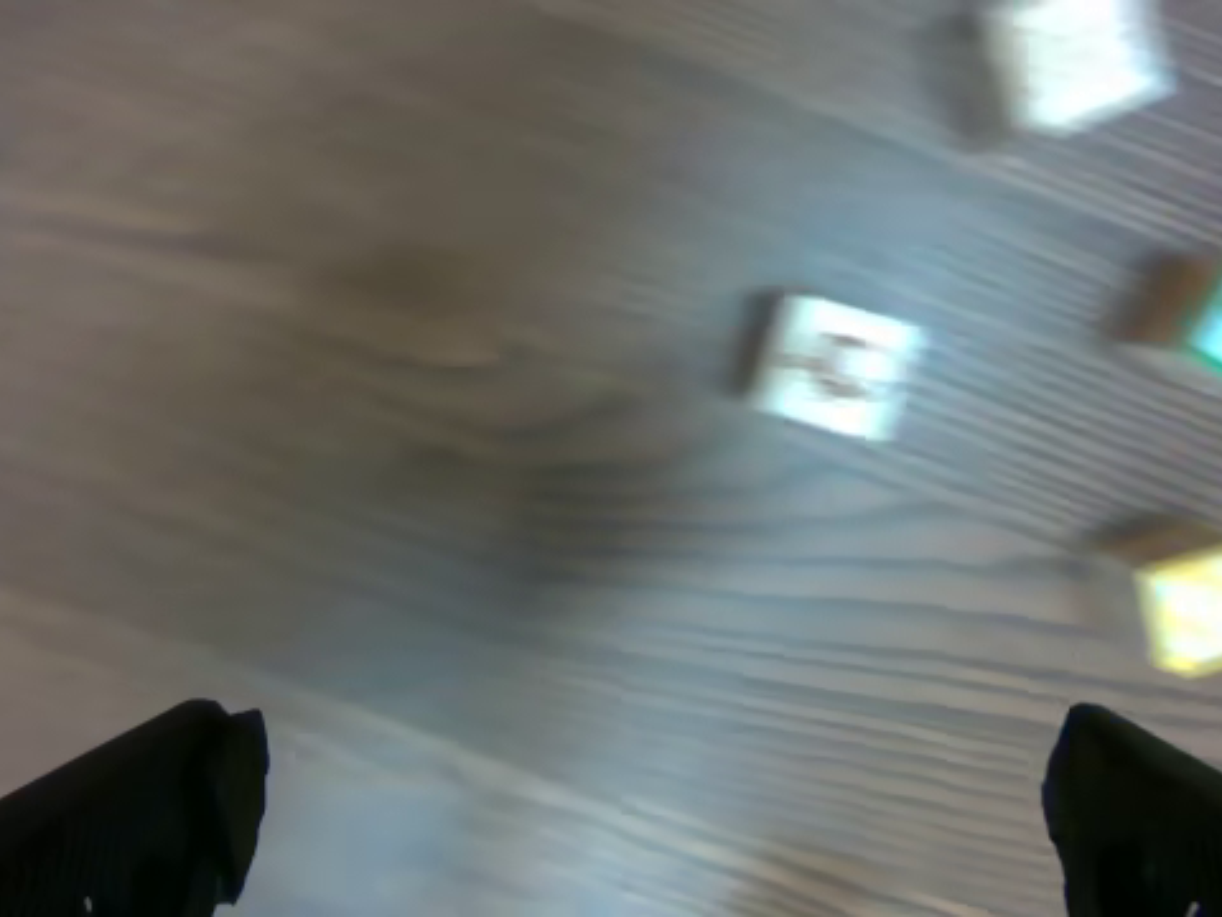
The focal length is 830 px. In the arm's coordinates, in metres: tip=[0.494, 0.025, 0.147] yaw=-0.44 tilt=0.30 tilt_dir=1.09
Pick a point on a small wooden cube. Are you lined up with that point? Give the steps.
Small wooden cube: pixel (1190, 587)
Where the gripper would land: (613, 492)
Offset right in the picture: about 0.153 m
Offset up in the picture: about -0.017 m
Picture right, in the arm's axes = (cos(yaw), sin(yaw)) = (cos(-0.44), sin(-0.44)) = (0.905, -0.426)
Picture up, in the arm's axes = (-sin(yaw), cos(yaw)) = (0.426, 0.905)
Move = offset right * picture right + offset up * picture up = 0.153 * (0.905, -0.426) + (-0.017) * (0.426, 0.905) = (0.131, -0.081) m
New position = tip + move = (0.494, 0.025) + (0.131, -0.081) = (0.625, -0.056) m
Length of the move = sqrt(0.131^2 + (-0.081)^2) = 0.154 m
Lined up (within 0.02 m)? 0.154 >= 0.02, so no
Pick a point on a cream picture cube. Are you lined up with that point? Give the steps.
Cream picture cube: pixel (838, 352)
Where the gripper would land: (613, 492)
Offset right in the picture: about 0.056 m
Offset up in the picture: about 0.043 m
Picture right, in the arm's axes = (cos(yaw), sin(yaw)) = (cos(-0.44), sin(-0.44)) = (0.905, -0.426)
Picture up, in the arm's axes = (-sin(yaw), cos(yaw)) = (0.426, 0.905)
Move = offset right * picture right + offset up * picture up = 0.056 * (0.905, -0.426) + 0.043 * (0.426, 0.905) = (0.069, 0.015) m
New position = tip + move = (0.494, 0.025) + (0.069, 0.015) = (0.563, 0.040) m
Length of the move = sqrt(0.069^2 + 0.015^2) = 0.071 m
Lined up (within 0.02 m)? 0.071 >= 0.02, so no
